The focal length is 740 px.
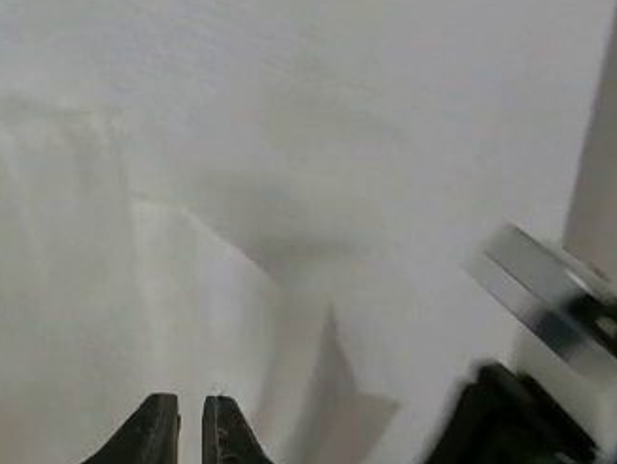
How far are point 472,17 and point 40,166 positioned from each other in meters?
0.340

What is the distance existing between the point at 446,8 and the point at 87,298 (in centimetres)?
30.5

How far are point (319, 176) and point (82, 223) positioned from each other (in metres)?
0.156

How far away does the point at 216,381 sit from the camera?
32.4 centimetres

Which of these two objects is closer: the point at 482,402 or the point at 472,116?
the point at 482,402

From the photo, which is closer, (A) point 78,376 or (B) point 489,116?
(A) point 78,376

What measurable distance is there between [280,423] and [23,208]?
210mm

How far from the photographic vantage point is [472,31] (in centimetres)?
49.7

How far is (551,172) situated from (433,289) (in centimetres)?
23.4

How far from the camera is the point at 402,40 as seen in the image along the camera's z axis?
1.389 feet

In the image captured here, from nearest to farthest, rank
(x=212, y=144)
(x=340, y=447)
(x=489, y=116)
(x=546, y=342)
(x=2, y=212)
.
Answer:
(x=2, y=212)
(x=546, y=342)
(x=212, y=144)
(x=340, y=447)
(x=489, y=116)

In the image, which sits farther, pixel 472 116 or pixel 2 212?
pixel 472 116

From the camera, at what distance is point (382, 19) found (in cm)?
40.0

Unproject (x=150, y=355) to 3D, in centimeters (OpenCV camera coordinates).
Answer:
(-6.0, 4.7, 27.3)

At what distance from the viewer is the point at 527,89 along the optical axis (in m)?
0.603

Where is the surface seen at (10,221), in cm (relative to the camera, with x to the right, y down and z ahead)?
(-9.2, -0.4, 22.1)

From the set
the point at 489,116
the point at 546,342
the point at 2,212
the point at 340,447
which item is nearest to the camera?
the point at 2,212

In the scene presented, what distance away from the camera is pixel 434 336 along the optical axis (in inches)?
21.57

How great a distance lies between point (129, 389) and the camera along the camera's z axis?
0.856ft

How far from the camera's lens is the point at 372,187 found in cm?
42.5

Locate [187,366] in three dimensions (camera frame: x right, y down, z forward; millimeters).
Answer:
(-50, 56, 300)

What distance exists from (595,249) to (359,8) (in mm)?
603

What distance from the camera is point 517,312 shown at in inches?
10.37
